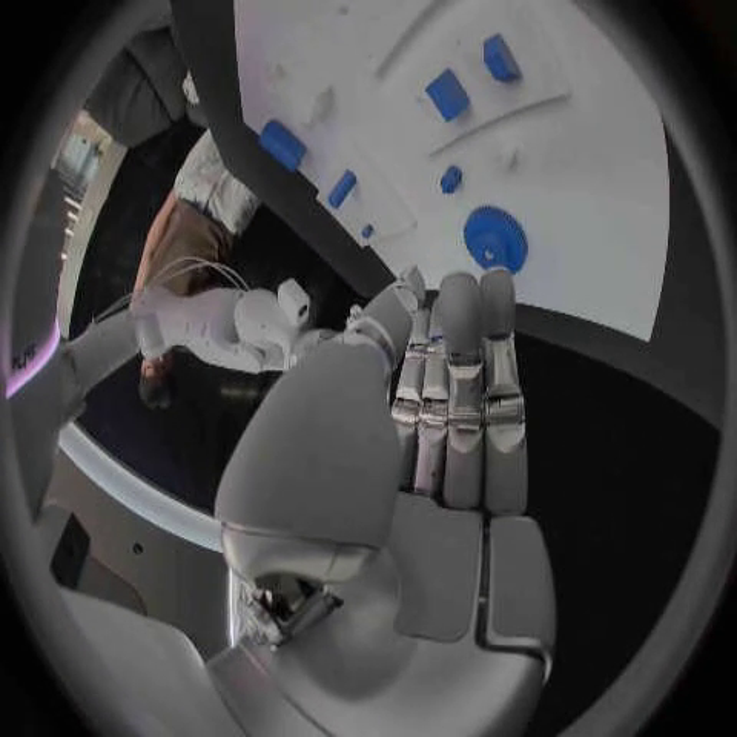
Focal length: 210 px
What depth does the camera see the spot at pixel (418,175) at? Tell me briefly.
Roughly 17.4cm.
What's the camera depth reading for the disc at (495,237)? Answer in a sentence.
The camera is 16.2cm from the disc at (495,237).
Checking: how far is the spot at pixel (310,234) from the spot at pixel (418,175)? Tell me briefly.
43.1cm or so.
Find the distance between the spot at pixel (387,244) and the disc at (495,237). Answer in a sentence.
The distance is about 20.7cm.
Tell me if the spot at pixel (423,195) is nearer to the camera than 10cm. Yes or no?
No
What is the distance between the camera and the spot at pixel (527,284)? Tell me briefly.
18.7cm from the camera.
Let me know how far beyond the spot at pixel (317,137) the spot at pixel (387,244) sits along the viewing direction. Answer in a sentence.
The spot at pixel (387,244) sits 14.8cm further back.
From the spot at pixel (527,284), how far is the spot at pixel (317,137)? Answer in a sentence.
My estimate is 27.9cm.
